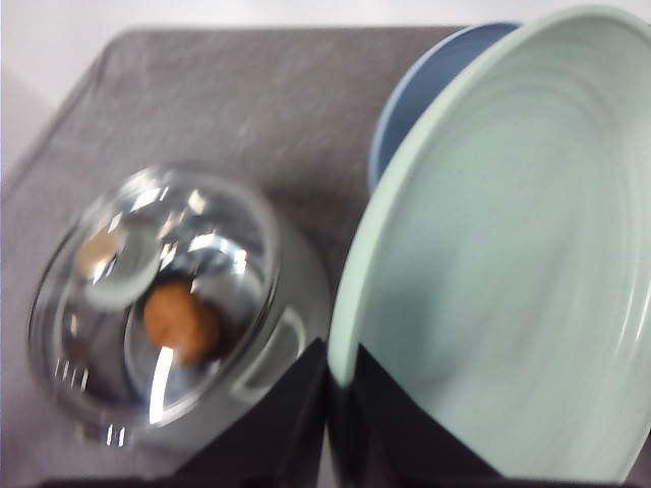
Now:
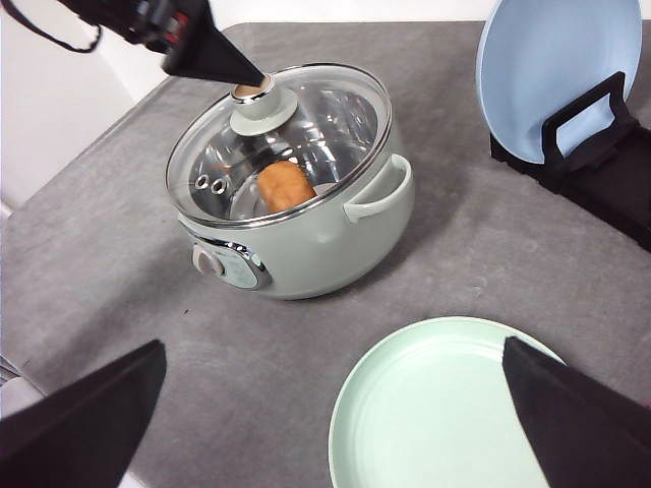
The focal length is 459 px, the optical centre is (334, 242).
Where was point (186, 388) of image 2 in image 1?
out of view
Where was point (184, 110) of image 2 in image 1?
[79, 160]
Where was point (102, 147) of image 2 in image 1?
out of view
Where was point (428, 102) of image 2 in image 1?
[344, 152]
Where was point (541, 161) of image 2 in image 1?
hidden
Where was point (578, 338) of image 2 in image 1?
out of view
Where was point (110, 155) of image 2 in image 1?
[5, 226]
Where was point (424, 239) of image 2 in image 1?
hidden
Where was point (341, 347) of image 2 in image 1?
out of view
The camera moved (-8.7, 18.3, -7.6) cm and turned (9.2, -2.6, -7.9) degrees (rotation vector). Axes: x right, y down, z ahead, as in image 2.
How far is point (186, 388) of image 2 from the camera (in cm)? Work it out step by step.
Match in image 1: out of view, so can't triangulate
Estimated depth ≈ 47.0 cm
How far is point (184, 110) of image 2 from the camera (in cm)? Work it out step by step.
Match in image 1: (79, 160)
Lens distortion: small
Corrected for the turn = (79, 160) rotated by (-9.2, 2.6, 7.9) degrees = (119, 204)
Parallax in y = 204 - 110 = 94 px
Pixels from centre = 204 - 242 = -38 px
Depth = (focal length · move down - pixels from centre · move ahead) / parallax = (459 · 18.3 - (-38) · (-7.6)) / 94 = (8399.7 - 288.8) / 94 = 8110.9 / 94 = 86.3 cm
